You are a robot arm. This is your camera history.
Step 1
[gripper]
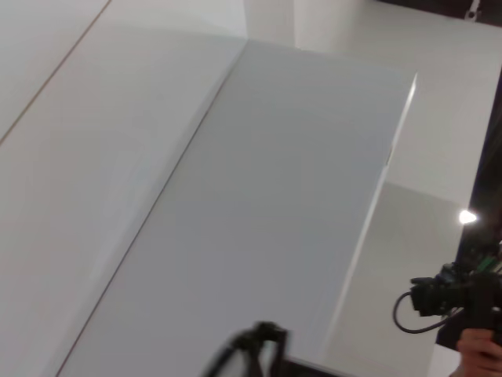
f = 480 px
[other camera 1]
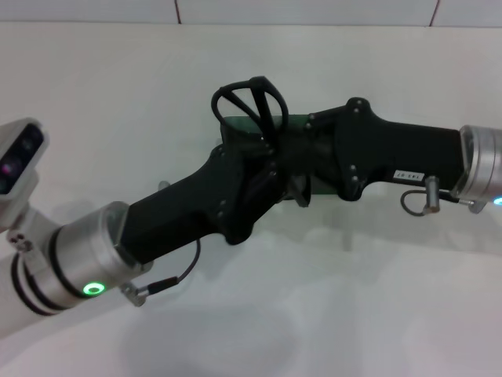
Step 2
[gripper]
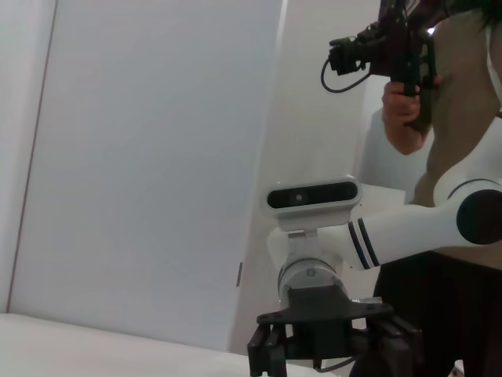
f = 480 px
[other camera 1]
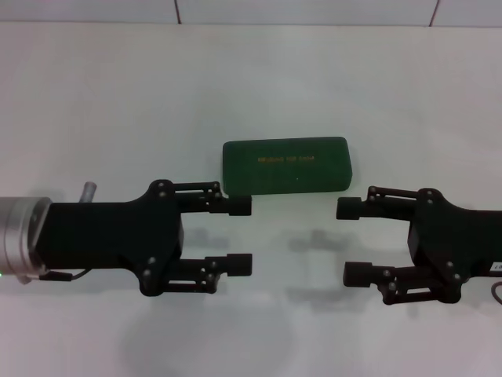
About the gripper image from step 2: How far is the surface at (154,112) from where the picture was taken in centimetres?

Estimated at 80.5 centimetres.

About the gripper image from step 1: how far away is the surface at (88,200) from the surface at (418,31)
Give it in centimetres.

Just about 203.7 centimetres.

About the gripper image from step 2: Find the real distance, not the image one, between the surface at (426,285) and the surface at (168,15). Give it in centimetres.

Estimated: 77.4 centimetres.

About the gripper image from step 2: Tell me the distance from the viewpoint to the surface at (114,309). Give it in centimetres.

Estimated at 81.7 centimetres.

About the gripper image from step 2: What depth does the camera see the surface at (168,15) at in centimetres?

Somewhere near 80.0 centimetres.

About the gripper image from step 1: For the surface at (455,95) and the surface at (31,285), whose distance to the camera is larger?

The surface at (455,95) is the more distant one.

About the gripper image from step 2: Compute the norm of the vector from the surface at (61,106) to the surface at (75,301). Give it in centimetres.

Roughly 33.0 centimetres in a straight line.

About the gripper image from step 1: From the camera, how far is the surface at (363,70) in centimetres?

About 98.9 centimetres.

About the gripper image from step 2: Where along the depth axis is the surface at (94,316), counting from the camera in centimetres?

About 81.9 centimetres.

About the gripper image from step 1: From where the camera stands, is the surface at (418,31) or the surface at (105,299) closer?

The closer one is the surface at (105,299).

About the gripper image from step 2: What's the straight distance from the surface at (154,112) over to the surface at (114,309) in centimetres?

My estimate is 34.2 centimetres.

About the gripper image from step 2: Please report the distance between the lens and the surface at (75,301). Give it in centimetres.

81.9 centimetres or so.

